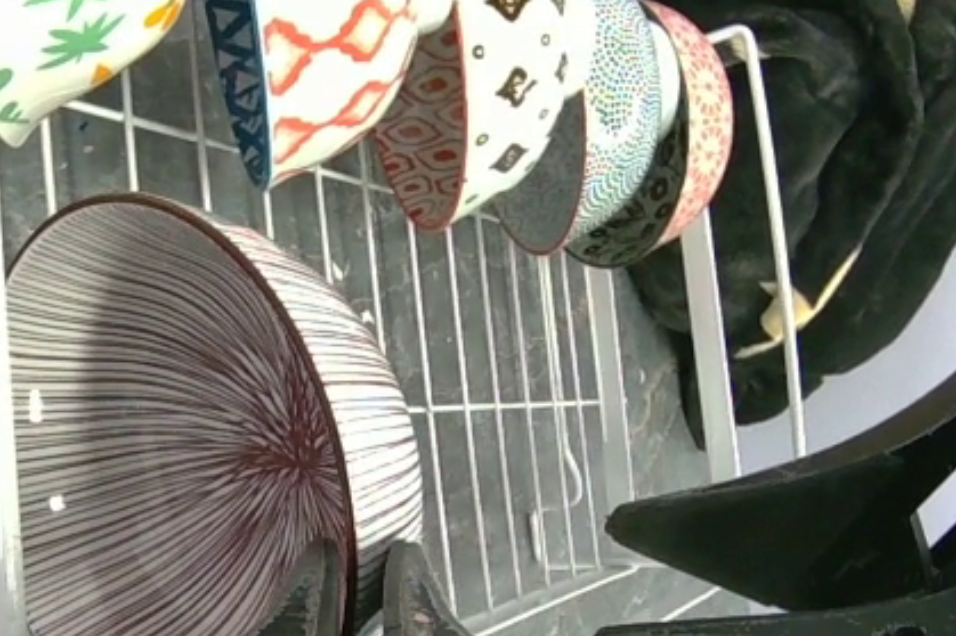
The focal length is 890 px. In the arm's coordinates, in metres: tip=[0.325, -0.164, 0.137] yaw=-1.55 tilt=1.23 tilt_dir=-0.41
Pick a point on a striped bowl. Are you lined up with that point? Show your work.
Striped bowl: pixel (213, 416)
Where the gripper would land, going straight down: (152, 562)
Offset right in the image ≈ 0.003 m
Offset up in the image ≈ 0.030 m
Image right, in the arm's axes = (cos(yaw), sin(yaw)) = (cos(-1.55), sin(-1.55)) = (0.021, -1.000)
Image up, in the arm's axes = (-sin(yaw), cos(yaw)) = (1.000, 0.021)
Move = offset right · image right + offset up · image up = 0.003 · (0.021, -1.000) + 0.030 · (1.000, 0.021) = (0.030, -0.002) m
Goal = tip + move = (0.325, -0.164) + (0.030, -0.002) = (0.355, -0.166) m
Distance to move = √(0.030² + (-0.002)²) = 0.030 m
Lined up (within 0.02 m)? 0.030 ≥ 0.02, so no
